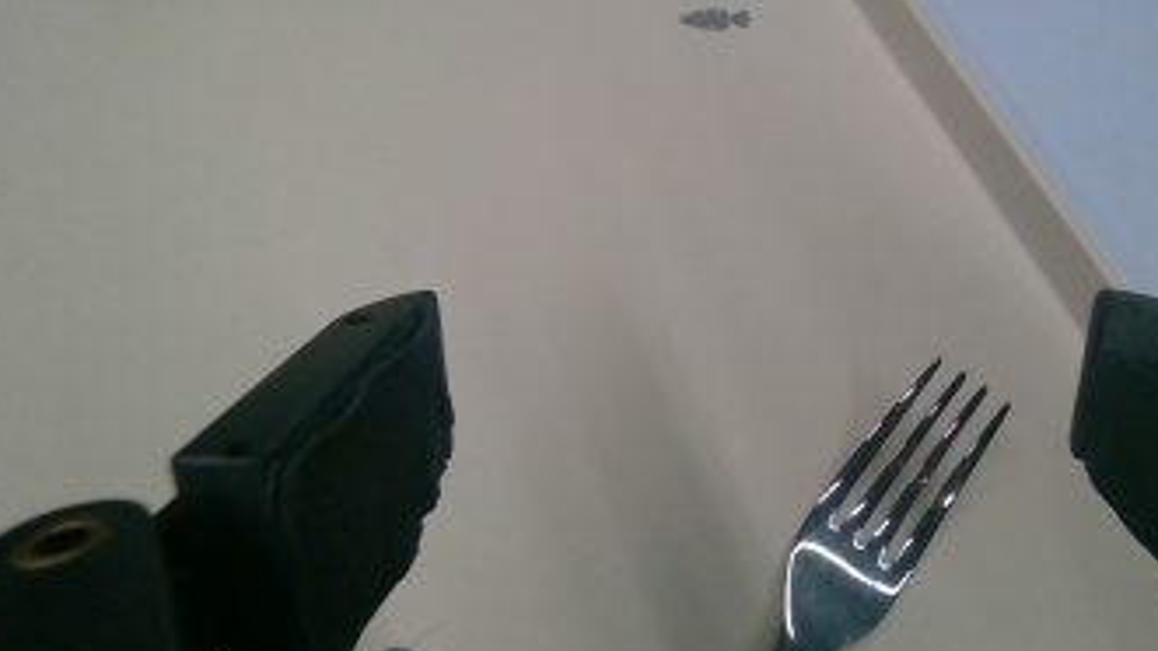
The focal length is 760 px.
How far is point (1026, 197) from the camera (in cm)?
19.2
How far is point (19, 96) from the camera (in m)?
0.201
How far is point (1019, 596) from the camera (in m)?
0.163
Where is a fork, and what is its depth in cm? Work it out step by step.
Pixel: (848, 565)
Endpoints: (812, 509), (911, 568)
Span in the image = √((911 - 812)² + (568 - 509)²) = 115 px
Physical span ≈ 2.4 cm
Distance = focal length · physical span / span in the image = 760 · 2.4 / 115 = 15.9 cm
